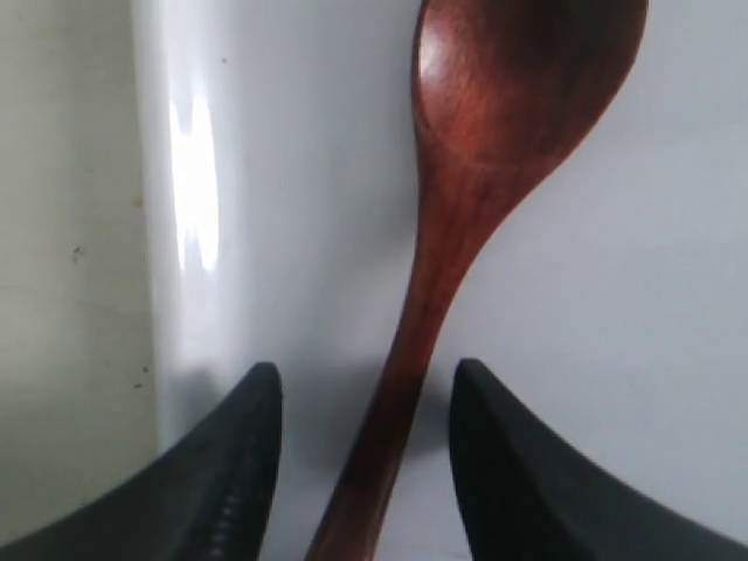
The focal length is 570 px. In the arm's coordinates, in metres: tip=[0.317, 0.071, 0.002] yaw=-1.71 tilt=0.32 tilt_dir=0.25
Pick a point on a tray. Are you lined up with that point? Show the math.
Tray: pixel (281, 175)
Spot straight below the gripper: (371, 405)
Offset right in the image ≈ -0.023 m
Offset up in the image ≈ 0.049 m
Image right, in the arm's axes = (cos(yaw), sin(yaw)) = (cos(-1.71), sin(-1.71)) = (-0.139, -0.990)
Image up, in the arm's axes = (-sin(yaw), cos(yaw)) = (0.990, -0.139)
Move = offset right * image right + offset up * image up = -0.023 * (-0.139, -0.990) + 0.049 * (0.990, -0.139) = (0.052, 0.016) m
New position = tip + move = (0.317, 0.071) + (0.052, 0.016) = (0.369, 0.087) m
Length of the move = sqrt(0.052^2 + 0.016^2) = 0.054 m
Lined up (within 0.02 m)? 0.054 >= 0.02, so no
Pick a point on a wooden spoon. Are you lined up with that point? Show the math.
Wooden spoon: pixel (513, 104)
Spot straight below the gripper: (371, 405)
Offset right in the image ≈ 0.027 m
Offset up in the image ≈ 0.064 m
Image right, in the arm's axes = (cos(yaw), sin(yaw)) = (cos(-1.71), sin(-1.71)) = (-0.139, -0.990)
Image up, in the arm's axes = (-sin(yaw), cos(yaw)) = (0.990, -0.139)
Move = offset right * image right + offset up * image up = 0.027 * (-0.139, -0.990) + 0.064 * (0.990, -0.139) = (0.060, -0.036) m
New position = tip + move = (0.317, 0.071) + (0.060, -0.036) = (0.377, 0.035) m
Length of the move = sqrt(0.060^2 + (-0.036)^2) = 0.070 m
Lined up (within 0.02 m)? 0.070 >= 0.02, so no
